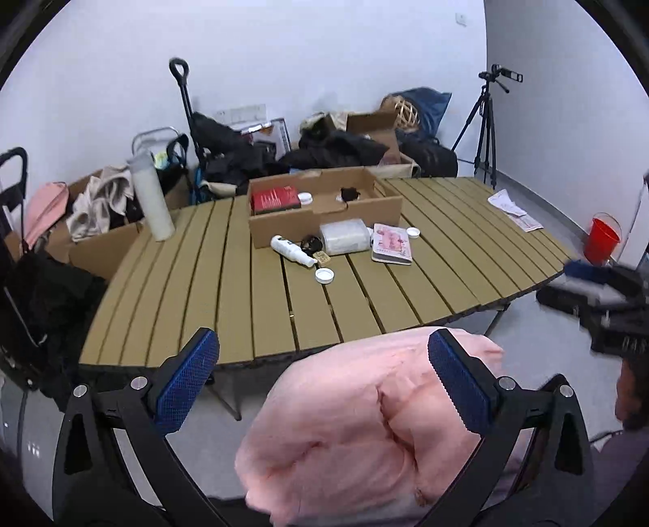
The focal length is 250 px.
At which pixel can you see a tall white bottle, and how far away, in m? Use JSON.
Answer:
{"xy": [149, 194], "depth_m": 0.450}

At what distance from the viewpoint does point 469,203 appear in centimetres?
61.6

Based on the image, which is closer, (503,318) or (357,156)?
(357,156)

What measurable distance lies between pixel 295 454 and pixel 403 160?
967 mm

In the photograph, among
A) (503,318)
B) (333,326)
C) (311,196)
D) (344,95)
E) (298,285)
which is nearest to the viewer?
(333,326)

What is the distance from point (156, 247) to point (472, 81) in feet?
5.593

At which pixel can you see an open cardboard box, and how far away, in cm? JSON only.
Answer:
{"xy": [324, 216], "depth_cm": 46.3}

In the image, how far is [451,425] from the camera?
6.40 inches

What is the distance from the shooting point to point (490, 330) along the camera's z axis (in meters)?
0.610

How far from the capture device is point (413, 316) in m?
0.337

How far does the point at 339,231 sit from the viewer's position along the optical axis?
445mm

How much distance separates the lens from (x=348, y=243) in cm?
43.9

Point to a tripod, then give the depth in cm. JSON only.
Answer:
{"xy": [484, 125], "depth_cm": 96.7}

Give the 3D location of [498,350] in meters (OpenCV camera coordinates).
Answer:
(0.203, 0.106, 0.219)

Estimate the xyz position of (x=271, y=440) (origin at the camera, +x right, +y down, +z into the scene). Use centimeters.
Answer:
(-4.4, 16.1, 17.4)

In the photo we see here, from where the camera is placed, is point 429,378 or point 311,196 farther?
point 311,196

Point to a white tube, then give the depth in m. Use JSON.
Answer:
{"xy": [292, 250], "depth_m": 0.427}

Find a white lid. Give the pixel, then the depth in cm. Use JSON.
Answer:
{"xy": [304, 198], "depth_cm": 59.6}

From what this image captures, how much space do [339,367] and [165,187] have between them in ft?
2.754

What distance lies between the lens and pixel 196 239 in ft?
1.694

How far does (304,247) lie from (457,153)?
125.9 centimetres

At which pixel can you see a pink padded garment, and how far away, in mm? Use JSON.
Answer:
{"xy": [365, 425], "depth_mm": 185}

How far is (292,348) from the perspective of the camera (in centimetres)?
30.2
